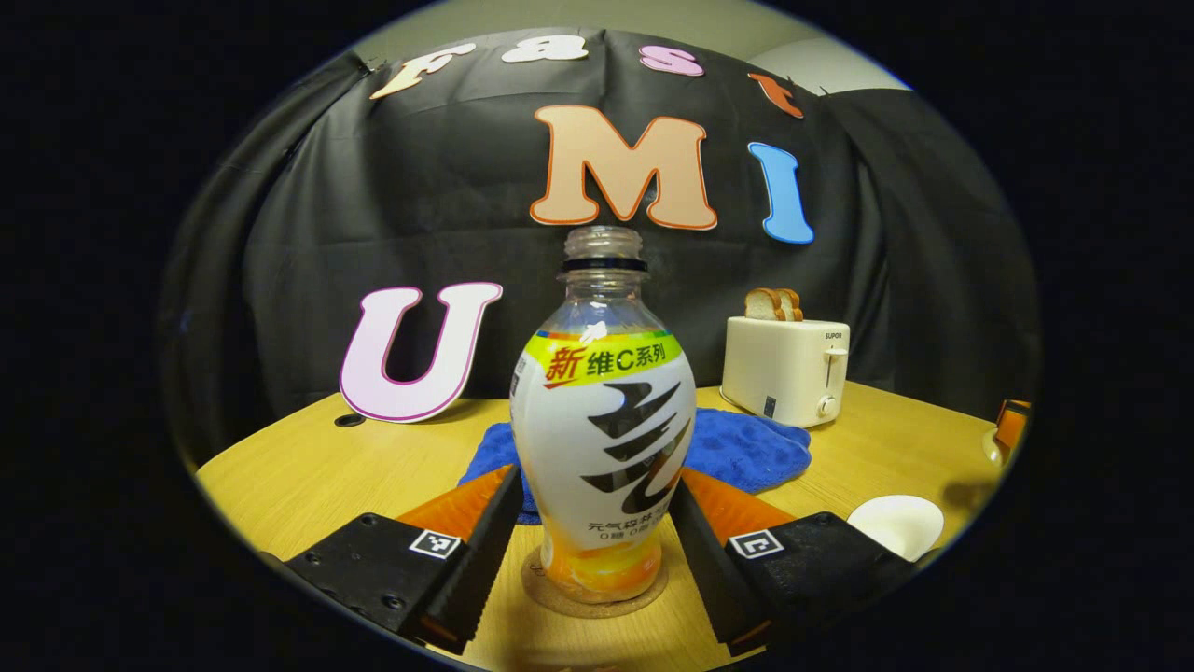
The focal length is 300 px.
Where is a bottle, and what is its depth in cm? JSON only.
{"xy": [603, 390], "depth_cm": 8.0}
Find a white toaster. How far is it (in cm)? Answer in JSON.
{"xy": [785, 356], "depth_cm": 38.1}
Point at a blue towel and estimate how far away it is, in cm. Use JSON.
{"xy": [748, 451], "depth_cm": 27.4}
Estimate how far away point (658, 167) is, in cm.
52.5
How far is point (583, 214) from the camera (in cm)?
53.6
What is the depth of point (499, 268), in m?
0.569
